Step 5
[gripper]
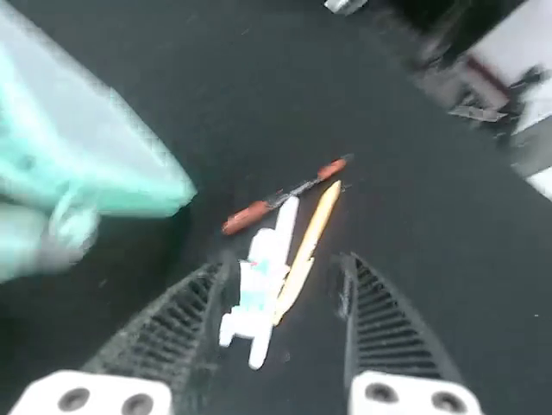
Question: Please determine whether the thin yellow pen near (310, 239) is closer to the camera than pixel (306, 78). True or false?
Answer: True.

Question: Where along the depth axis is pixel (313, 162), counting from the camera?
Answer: 15.0 inches.

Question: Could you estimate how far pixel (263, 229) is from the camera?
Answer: 13.6 inches.

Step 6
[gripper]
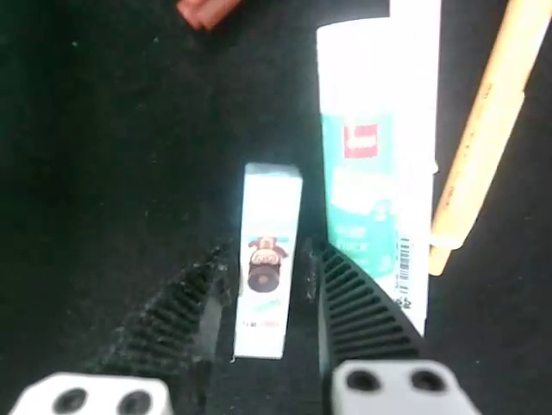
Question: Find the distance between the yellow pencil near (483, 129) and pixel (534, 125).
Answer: 0.7 inches.

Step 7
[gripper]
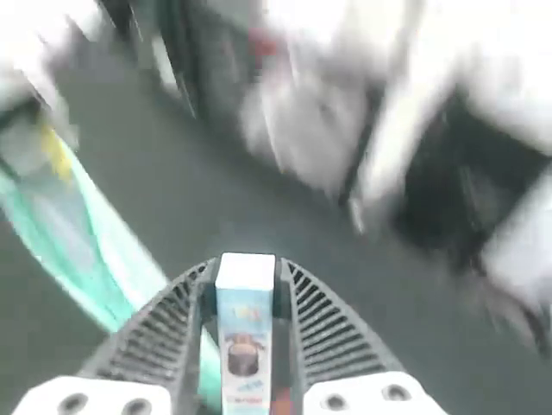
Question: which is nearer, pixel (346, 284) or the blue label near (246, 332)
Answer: The blue label near (246, 332).

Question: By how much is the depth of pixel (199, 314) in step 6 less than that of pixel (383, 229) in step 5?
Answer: 11.1 inches.

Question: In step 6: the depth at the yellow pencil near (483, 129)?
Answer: 4.5 inches.

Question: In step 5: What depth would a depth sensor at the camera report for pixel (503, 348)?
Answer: 15.0 inches.

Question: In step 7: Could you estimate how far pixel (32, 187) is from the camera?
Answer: 15.9 inches.

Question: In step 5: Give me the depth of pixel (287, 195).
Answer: 14.3 inches.

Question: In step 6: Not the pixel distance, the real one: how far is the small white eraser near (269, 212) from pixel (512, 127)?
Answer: 2.9 inches.

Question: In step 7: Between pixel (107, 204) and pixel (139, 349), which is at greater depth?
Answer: Pixel (107, 204).

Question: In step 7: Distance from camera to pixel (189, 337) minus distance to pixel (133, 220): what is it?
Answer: -12.5 inches.

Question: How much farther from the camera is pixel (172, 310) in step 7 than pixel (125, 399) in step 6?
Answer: 1.1 inches.

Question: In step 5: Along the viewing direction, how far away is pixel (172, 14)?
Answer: 15.3 inches.

